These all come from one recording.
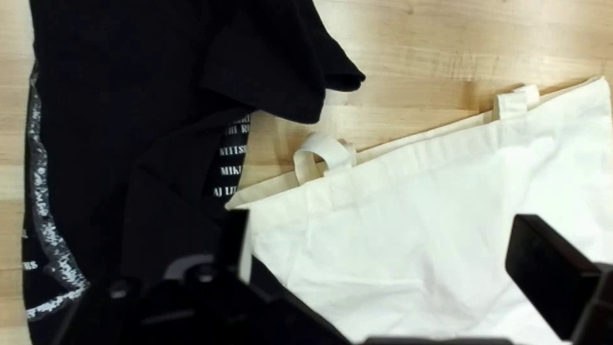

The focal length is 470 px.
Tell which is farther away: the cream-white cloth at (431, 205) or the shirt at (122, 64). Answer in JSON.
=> {"estimate": "cream-white cloth"}
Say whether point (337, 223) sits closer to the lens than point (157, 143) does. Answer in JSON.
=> {"estimate": false}
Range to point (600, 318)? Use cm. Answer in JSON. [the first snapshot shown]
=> {"estimate_cm": 9.4}
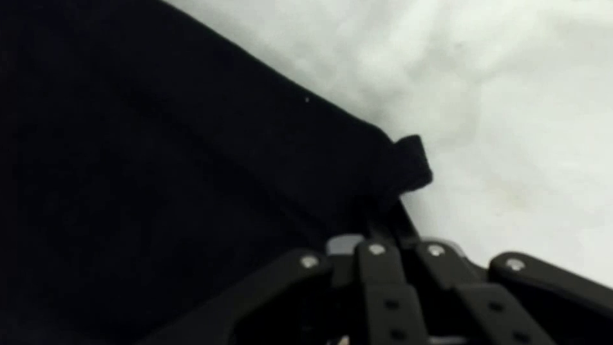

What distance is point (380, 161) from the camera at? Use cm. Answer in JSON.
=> {"estimate_cm": 18.0}
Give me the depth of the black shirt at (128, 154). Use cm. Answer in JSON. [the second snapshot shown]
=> {"estimate_cm": 19.3}
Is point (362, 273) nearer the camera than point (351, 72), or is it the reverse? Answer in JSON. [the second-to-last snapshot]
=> {"estimate": "point (351, 72)"}
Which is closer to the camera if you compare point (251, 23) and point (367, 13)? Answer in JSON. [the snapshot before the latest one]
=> {"estimate": "point (251, 23)"}
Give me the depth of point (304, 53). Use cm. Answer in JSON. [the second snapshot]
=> {"estimate_cm": 19.3}
